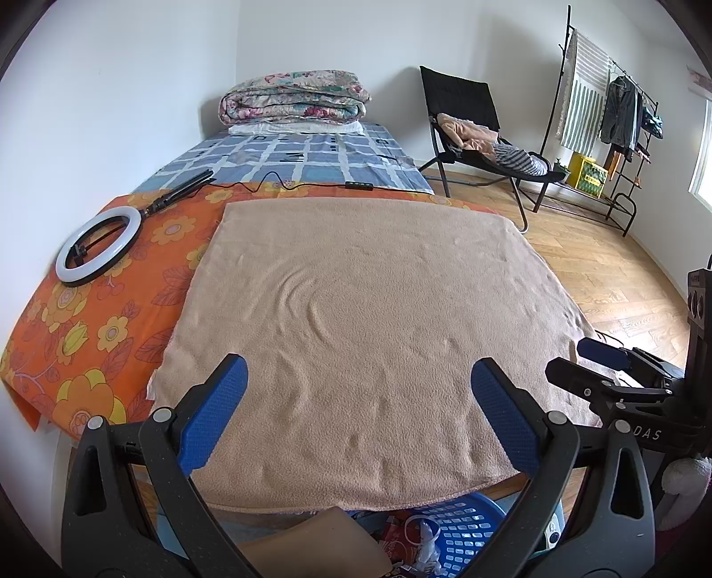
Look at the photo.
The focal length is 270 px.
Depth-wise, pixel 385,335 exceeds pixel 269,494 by six inches.
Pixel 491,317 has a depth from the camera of fourteen inches.
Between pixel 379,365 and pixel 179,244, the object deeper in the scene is pixel 179,244.
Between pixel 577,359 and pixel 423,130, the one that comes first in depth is pixel 577,359.
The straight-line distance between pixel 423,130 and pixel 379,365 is seventy inches.
